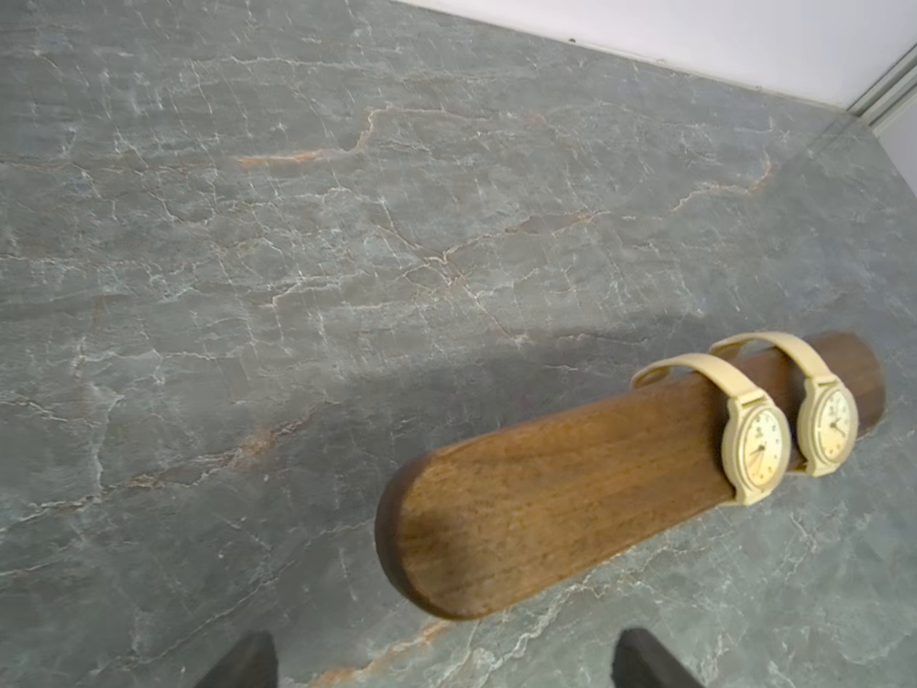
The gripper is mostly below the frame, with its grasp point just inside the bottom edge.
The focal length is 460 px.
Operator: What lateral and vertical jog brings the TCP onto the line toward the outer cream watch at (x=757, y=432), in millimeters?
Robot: 119 mm right, 2 mm up
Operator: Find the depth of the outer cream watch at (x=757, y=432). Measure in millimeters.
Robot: Approx. 169 mm
